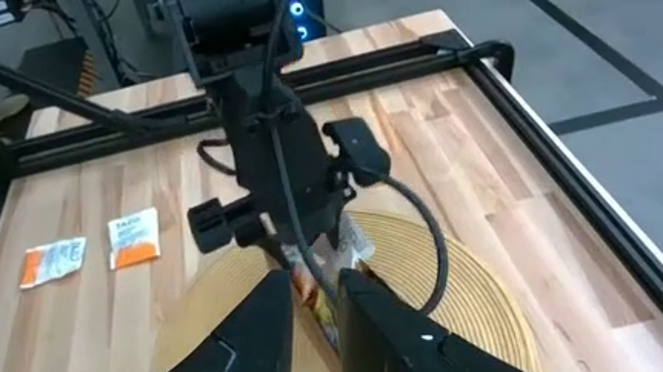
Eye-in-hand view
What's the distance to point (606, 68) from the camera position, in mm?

About 2173 mm.

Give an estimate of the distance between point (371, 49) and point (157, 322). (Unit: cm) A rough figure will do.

About 57 cm.

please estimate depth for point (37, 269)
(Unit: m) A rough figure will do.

About 0.60 m.

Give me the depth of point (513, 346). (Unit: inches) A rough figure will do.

About 19 in.

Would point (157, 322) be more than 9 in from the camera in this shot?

Yes.

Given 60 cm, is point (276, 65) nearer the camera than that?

Yes.

